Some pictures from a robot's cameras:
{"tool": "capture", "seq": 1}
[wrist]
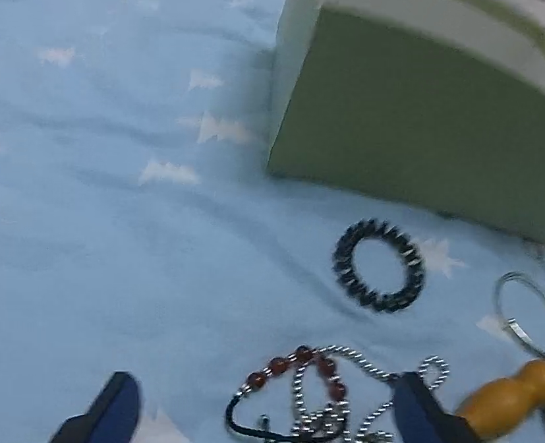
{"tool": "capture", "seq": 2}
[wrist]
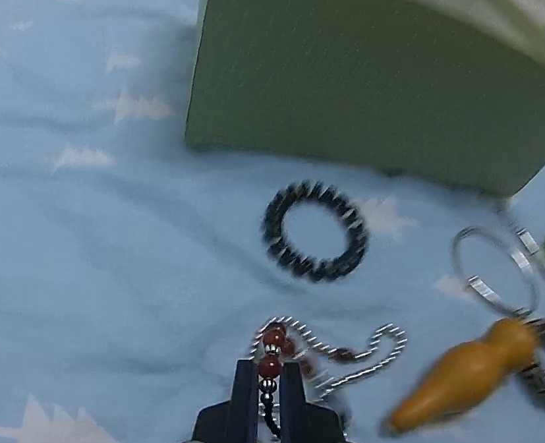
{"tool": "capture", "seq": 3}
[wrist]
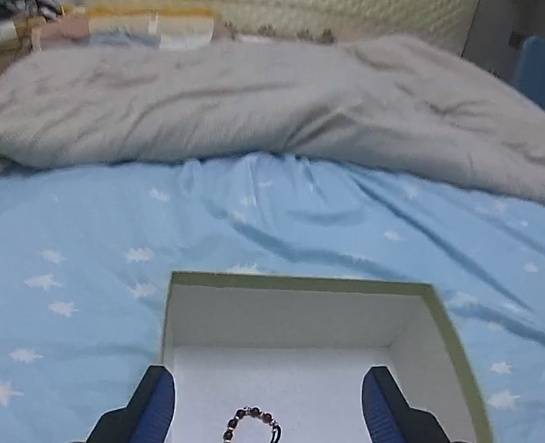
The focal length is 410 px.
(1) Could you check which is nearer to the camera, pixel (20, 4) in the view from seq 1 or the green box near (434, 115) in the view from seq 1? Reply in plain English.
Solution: The green box near (434, 115) in the view from seq 1 is the nearer one.
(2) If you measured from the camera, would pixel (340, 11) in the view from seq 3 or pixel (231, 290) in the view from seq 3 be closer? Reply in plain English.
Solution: Pixel (231, 290) in the view from seq 3.
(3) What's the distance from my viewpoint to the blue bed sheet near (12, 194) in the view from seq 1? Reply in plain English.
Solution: The camera is 192 mm from the blue bed sheet near (12, 194) in the view from seq 1.
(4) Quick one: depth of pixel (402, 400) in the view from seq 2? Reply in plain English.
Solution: Roughly 155 mm from the viewpoint.
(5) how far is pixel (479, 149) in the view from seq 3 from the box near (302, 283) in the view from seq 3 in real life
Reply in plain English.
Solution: Straight line: 686 mm.
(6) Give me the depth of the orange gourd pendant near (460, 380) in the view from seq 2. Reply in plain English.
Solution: About 144 mm from the camera.
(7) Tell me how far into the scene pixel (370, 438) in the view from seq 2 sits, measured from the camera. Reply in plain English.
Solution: The depth is 142 mm.
